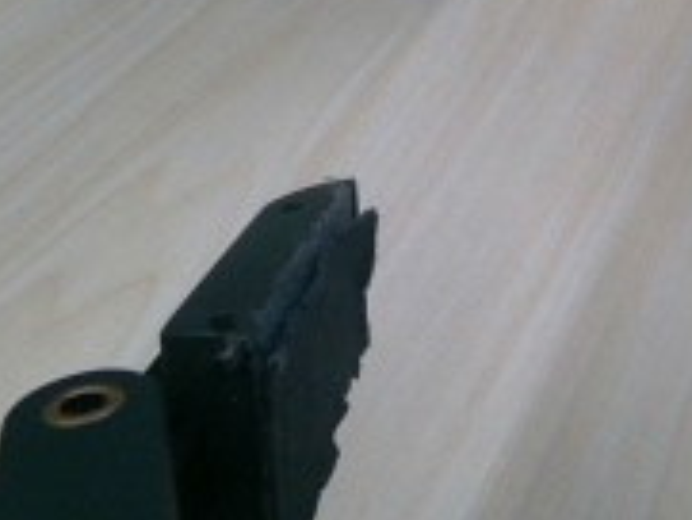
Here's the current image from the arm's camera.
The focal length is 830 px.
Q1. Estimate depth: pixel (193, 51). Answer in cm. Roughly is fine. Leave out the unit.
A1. 27

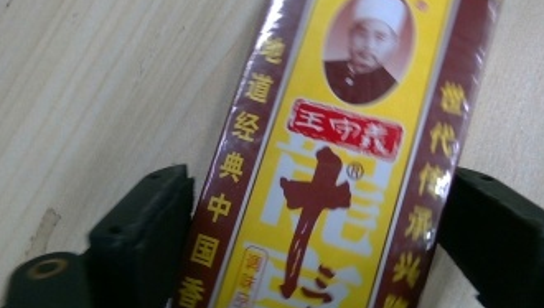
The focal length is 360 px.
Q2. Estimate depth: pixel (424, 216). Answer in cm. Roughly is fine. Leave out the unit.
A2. 8

